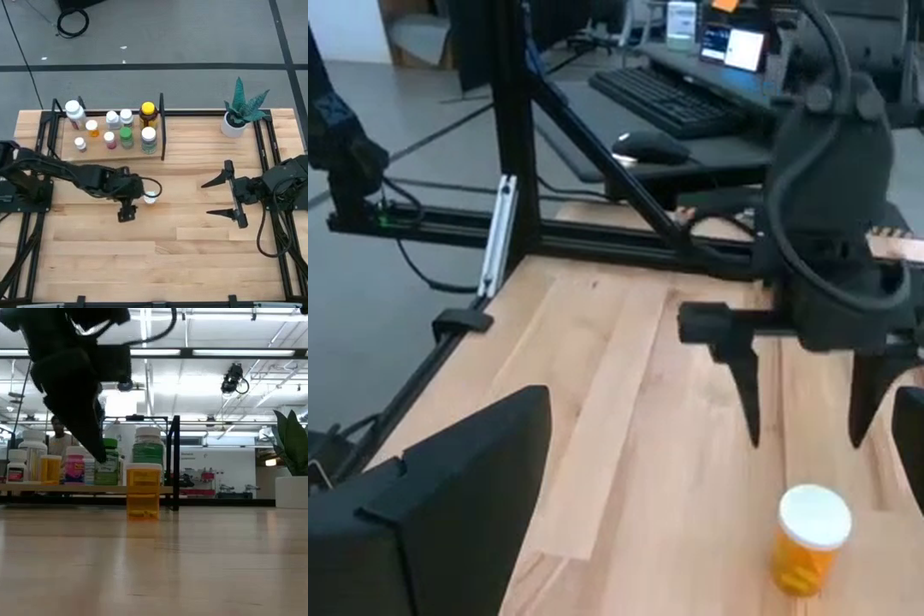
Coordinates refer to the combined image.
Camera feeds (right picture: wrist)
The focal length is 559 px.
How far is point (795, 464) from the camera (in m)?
0.471
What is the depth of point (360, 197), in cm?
73.5
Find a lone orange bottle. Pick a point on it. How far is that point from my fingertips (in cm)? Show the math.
Where the fingertips would meet: at (730, 407), depth ≈ 10.9 cm
Lone orange bottle: at (813, 540), depth ≈ 33.7 cm
Ahead = object depth − fingertip depth = 33.7 − 10.9 = 22.8 cm
Right of the fingertips ≈ 7.2 cm
Down from the fingertips ≈ 12.0 cm
Total distance = √(ahead² + right² + down²) = √(22.8² + 7.2² + 12.0²) = 26.8 cm
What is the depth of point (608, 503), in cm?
42.7
